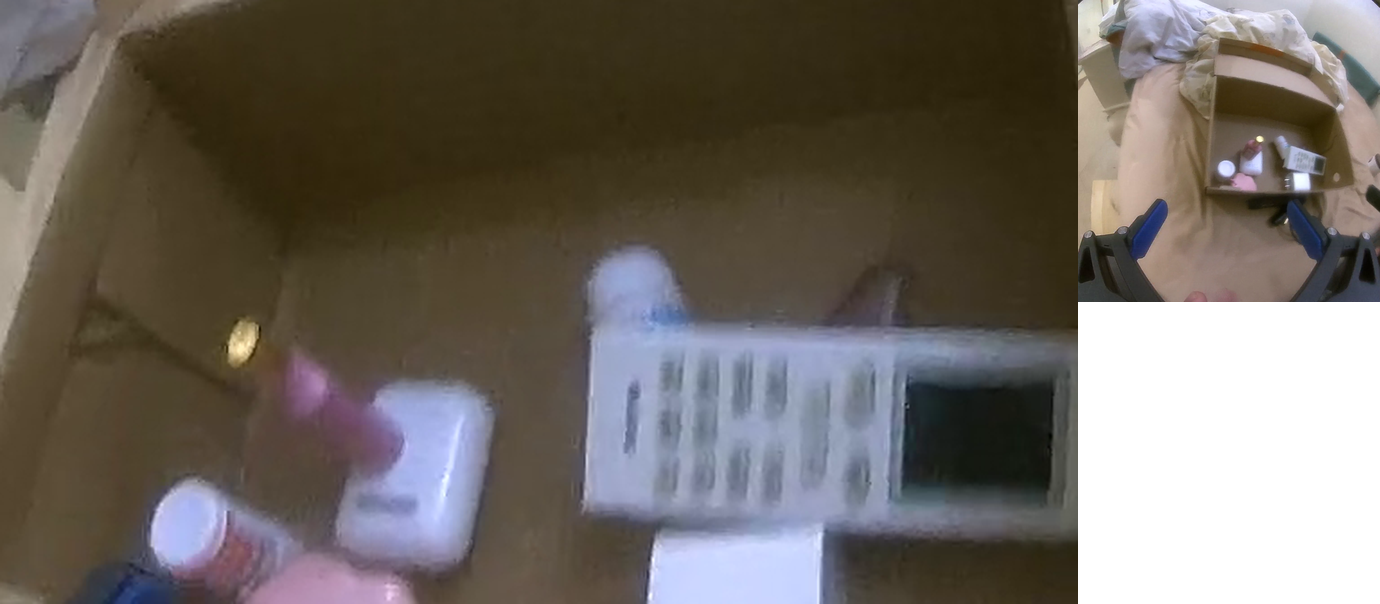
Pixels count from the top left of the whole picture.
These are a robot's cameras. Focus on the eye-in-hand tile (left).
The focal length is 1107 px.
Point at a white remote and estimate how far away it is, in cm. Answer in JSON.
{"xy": [839, 422], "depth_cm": 24.6}
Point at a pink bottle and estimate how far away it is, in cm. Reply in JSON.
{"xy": [341, 406], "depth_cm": 28.2}
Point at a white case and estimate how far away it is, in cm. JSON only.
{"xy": [416, 477], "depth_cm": 29.9}
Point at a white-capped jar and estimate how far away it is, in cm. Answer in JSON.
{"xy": [220, 536], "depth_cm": 28.5}
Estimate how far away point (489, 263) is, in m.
0.352
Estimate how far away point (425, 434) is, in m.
0.306
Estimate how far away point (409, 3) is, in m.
0.298
